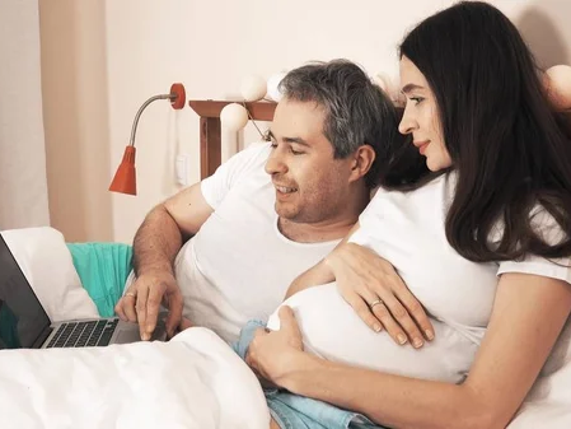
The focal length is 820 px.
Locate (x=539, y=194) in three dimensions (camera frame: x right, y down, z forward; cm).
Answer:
(37, -3, 121)

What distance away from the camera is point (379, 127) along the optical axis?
5.44 ft

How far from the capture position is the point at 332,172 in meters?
1.64

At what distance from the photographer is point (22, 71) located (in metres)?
2.66

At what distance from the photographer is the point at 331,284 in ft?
4.45

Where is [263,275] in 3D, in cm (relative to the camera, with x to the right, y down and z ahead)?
(-4, 13, 169)

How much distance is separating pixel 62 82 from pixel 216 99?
0.84m

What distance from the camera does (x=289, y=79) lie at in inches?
66.5

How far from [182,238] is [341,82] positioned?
63 cm

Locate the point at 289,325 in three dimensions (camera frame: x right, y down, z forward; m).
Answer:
(0.01, 0.17, 1.30)

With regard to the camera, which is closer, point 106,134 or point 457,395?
point 457,395

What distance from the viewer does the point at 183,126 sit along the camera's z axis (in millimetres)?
2547

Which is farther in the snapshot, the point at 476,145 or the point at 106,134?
the point at 106,134

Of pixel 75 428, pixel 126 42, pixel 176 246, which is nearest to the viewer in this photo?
pixel 75 428

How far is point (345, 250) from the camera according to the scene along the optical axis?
1.37 metres

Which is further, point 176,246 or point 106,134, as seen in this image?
point 106,134

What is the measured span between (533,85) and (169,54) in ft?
4.99

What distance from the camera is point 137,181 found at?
285cm

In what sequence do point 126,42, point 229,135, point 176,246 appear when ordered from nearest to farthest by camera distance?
point 176,246
point 229,135
point 126,42

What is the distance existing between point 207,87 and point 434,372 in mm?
1379

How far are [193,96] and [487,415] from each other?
159 cm

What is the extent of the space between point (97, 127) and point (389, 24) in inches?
59.5

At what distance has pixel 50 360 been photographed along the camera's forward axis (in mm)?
1119
